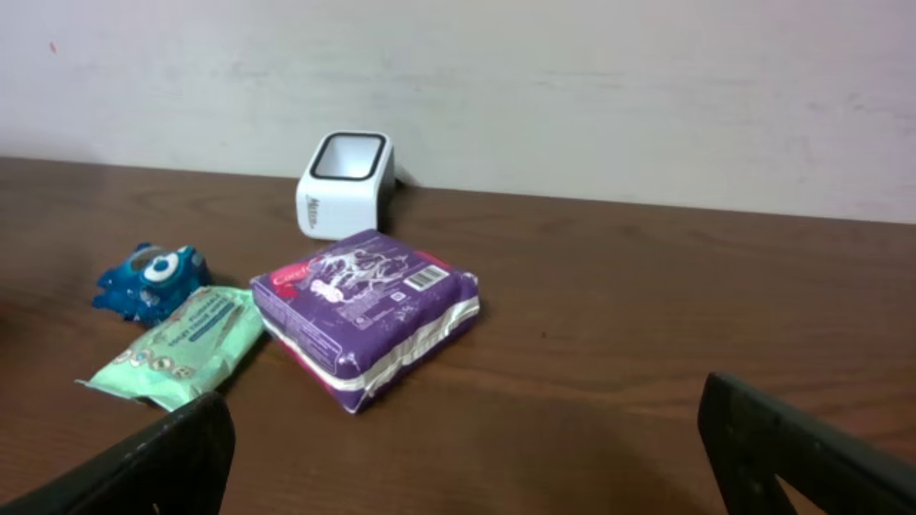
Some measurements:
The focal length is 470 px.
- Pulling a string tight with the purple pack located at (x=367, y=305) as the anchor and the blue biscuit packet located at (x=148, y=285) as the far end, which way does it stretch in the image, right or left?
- left
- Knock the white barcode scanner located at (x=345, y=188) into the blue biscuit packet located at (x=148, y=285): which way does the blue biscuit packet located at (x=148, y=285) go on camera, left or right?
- left
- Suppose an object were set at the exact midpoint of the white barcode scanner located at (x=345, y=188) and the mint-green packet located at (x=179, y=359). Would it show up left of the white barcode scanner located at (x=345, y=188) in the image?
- yes
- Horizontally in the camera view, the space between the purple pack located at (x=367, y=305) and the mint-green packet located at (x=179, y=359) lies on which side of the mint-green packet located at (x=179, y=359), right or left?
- right
